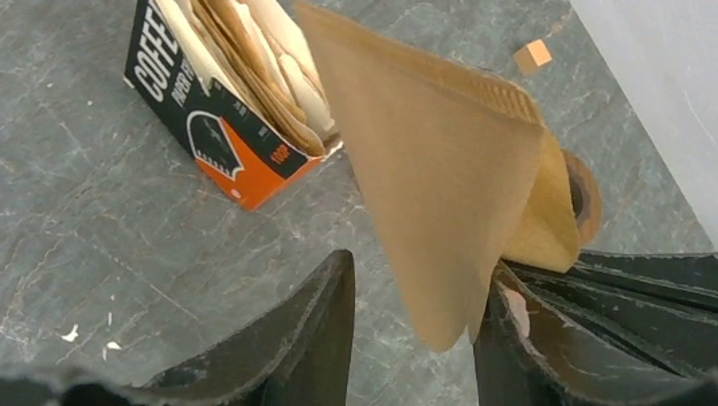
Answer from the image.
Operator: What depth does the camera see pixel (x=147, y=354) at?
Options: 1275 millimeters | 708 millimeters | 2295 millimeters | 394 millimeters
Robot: 394 millimeters
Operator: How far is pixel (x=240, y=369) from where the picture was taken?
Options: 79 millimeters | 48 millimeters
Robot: 79 millimeters
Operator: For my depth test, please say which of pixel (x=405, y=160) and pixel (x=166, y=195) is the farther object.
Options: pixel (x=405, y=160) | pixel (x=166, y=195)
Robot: pixel (x=166, y=195)
